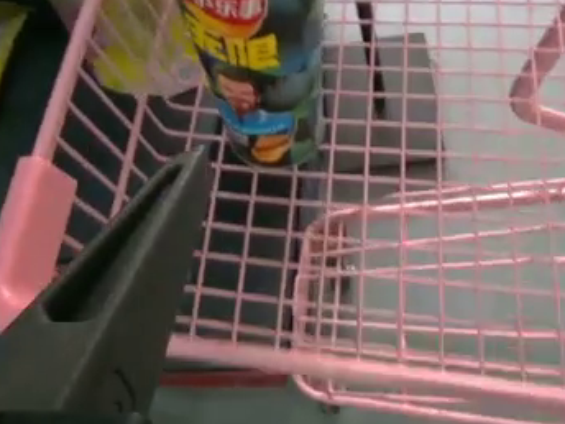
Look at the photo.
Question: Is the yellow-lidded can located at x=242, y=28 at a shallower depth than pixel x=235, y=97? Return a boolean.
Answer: true

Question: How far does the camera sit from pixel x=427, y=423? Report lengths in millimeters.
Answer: 838mm

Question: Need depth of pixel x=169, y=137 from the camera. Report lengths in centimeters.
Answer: 51.7cm

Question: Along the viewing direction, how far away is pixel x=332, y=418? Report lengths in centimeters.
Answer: 87.3cm

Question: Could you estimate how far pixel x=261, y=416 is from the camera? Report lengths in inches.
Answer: 35.4in

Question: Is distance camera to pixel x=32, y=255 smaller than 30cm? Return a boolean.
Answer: true

